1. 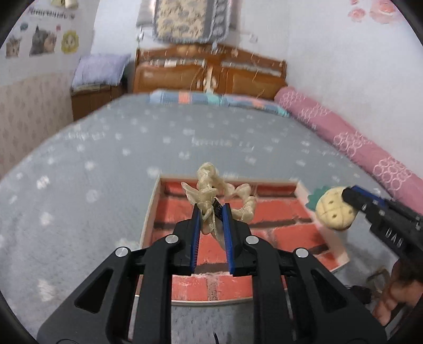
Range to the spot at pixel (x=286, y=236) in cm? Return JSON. {"estimate_cm": 26.2}
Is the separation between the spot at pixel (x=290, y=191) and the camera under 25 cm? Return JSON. {"estimate": false}
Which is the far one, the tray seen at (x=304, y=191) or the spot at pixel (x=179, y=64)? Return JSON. {"estimate": "spot at pixel (x=179, y=64)"}
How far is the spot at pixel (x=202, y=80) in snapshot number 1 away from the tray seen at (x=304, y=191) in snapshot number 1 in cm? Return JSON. {"estimate_cm": 159.6}
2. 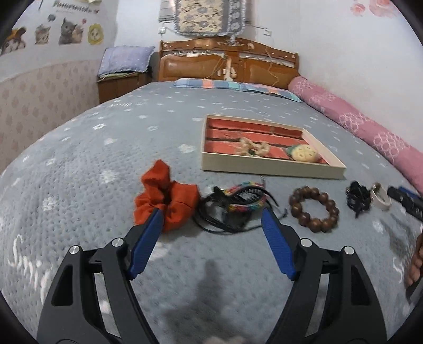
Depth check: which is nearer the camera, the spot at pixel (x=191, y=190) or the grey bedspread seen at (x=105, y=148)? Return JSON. {"estimate": "spot at pixel (x=191, y=190)"}
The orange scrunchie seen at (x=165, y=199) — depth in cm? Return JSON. {"estimate_cm": 19.0}
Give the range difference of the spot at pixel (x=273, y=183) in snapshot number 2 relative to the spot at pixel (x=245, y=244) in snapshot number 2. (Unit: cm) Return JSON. {"estimate_cm": 10.0}
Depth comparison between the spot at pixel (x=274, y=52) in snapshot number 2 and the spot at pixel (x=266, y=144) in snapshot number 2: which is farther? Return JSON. {"estimate": "spot at pixel (x=274, y=52) in snapshot number 2"}
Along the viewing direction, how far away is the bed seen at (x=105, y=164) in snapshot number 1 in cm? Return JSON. {"estimate_cm": 38.8}
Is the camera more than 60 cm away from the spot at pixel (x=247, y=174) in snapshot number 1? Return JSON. {"estimate": false}
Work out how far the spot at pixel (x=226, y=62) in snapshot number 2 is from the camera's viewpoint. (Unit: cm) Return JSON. {"estimate_cm": 163.2}
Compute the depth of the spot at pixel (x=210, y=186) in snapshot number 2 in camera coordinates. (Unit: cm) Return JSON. {"estimate_cm": 25.5}
